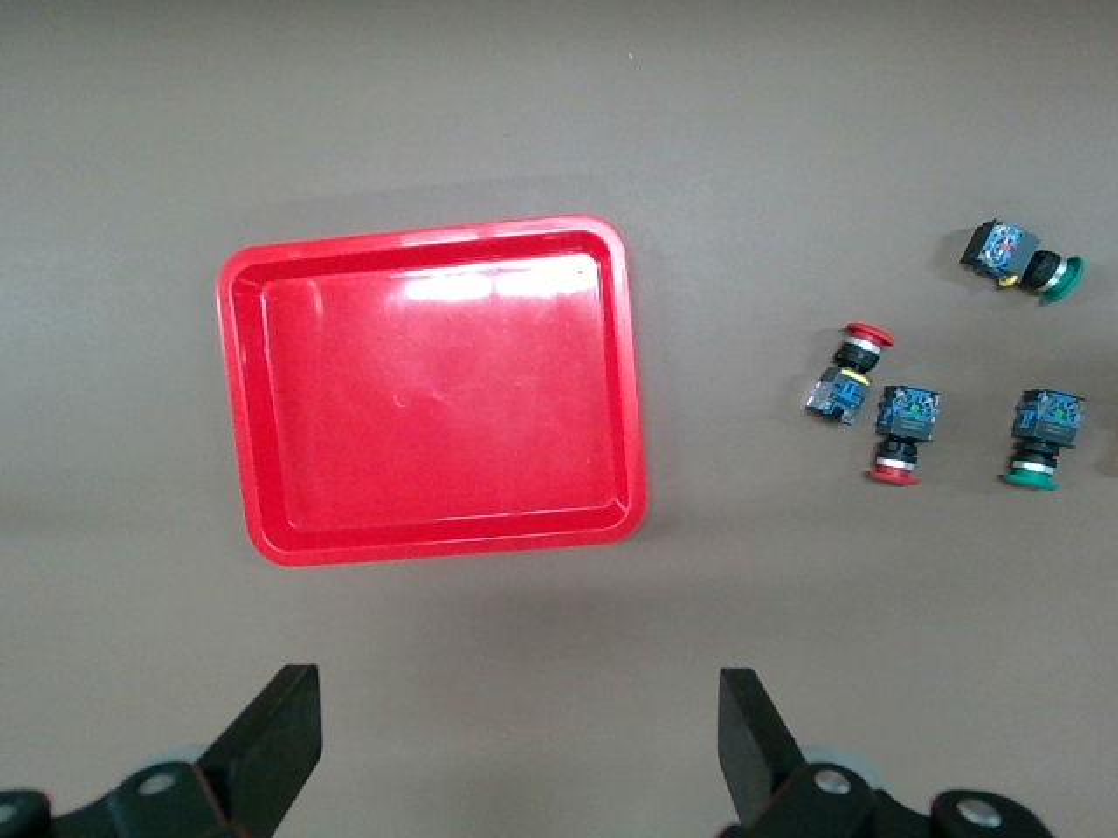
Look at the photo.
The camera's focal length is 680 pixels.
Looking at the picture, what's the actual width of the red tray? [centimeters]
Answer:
33.1
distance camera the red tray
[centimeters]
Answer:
57.4
